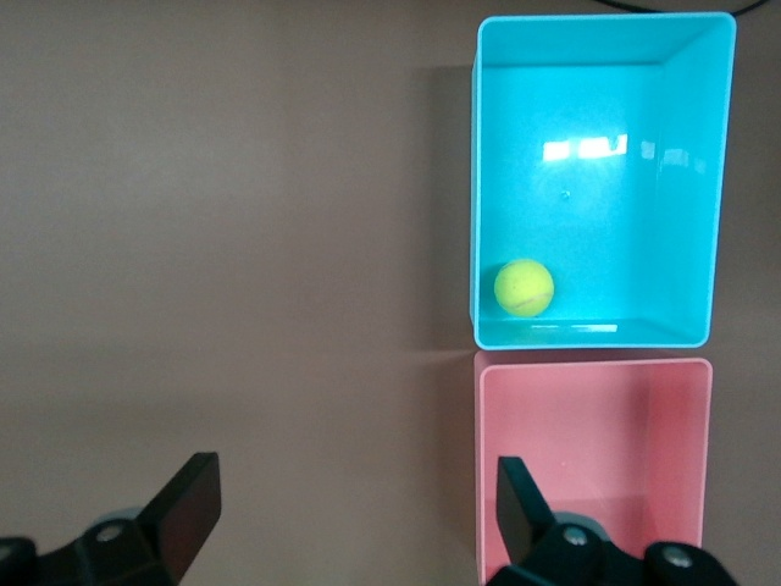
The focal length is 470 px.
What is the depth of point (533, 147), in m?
0.554
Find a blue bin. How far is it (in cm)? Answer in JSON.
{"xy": [601, 112], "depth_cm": 54.7}
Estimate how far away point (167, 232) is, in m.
0.574
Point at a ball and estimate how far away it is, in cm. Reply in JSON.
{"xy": [525, 281], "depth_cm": 51.9}
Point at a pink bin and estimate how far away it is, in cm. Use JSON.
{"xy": [608, 434], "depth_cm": 59.3}
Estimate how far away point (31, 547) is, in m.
0.108
